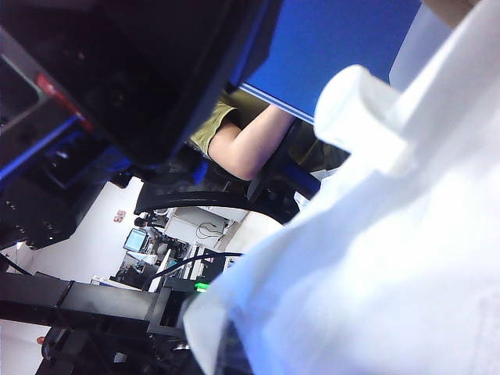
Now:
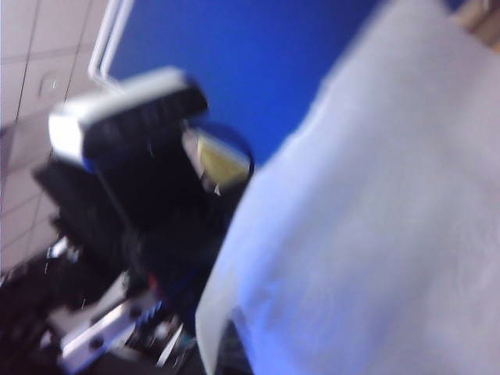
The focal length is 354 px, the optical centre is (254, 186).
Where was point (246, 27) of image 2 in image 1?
out of view
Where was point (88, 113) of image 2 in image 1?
moved
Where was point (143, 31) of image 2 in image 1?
out of view
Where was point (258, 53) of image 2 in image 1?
out of view
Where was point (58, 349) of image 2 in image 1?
moved
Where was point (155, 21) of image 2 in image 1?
out of view
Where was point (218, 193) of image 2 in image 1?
moved
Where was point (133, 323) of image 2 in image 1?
moved
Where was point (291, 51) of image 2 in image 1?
out of view
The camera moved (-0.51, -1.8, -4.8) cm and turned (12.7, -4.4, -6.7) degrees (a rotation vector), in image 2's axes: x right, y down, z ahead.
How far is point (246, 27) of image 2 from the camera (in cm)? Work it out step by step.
Same point in image 1: out of view, so can't triangulate
Estimated depth ≈ 41.9 cm
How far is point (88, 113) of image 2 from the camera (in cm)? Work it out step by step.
Same point in image 1: it moved, so can't triangulate
Estimated depth ≈ 15.4 cm
